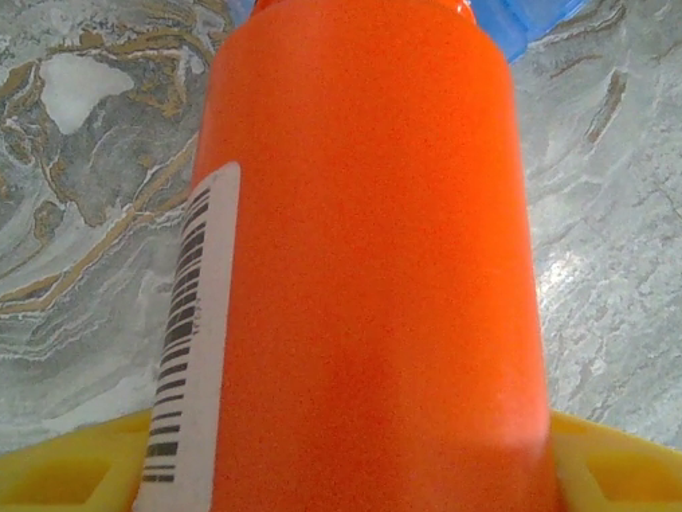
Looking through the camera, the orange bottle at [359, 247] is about 2.3 inches away.
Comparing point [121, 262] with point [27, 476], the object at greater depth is point [121, 262].
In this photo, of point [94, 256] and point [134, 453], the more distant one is point [94, 256].
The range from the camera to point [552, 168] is 6.1 inches.
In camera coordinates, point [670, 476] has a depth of 2.5 inches.
